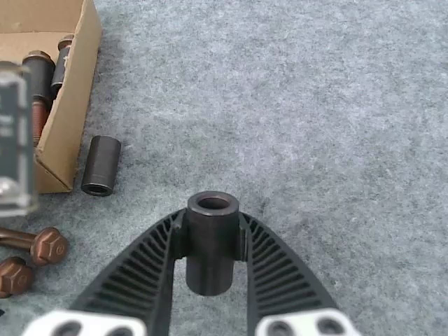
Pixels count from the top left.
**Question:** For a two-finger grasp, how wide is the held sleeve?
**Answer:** 23 millimetres.

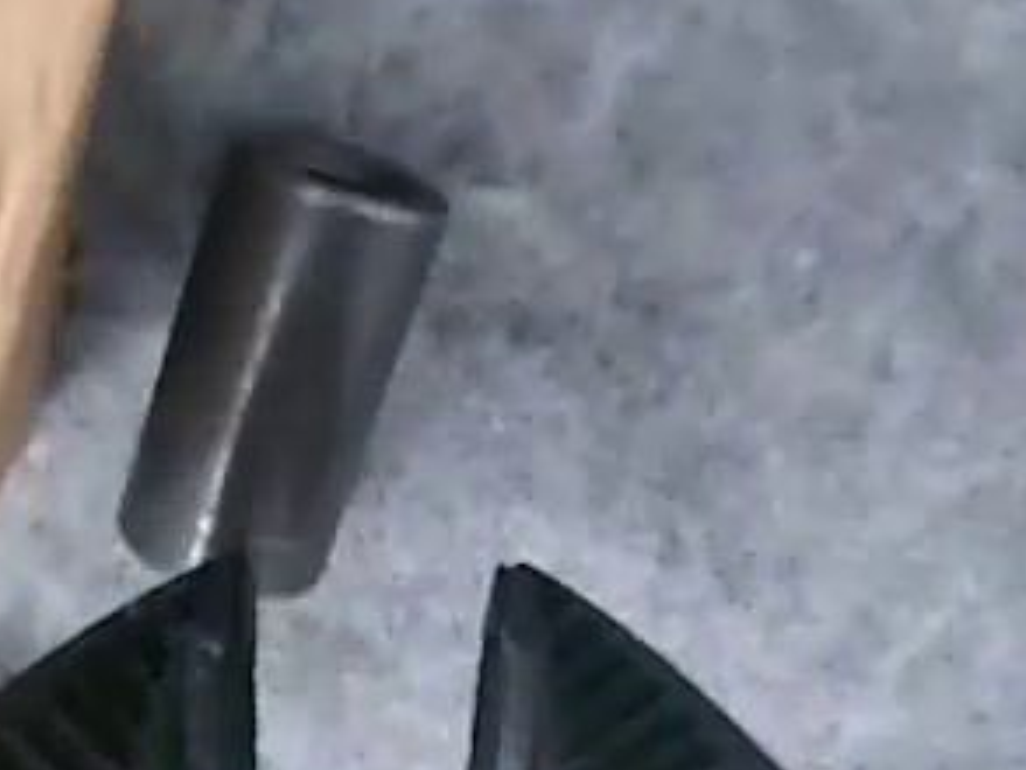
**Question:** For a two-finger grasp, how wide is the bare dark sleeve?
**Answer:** 18 millimetres.

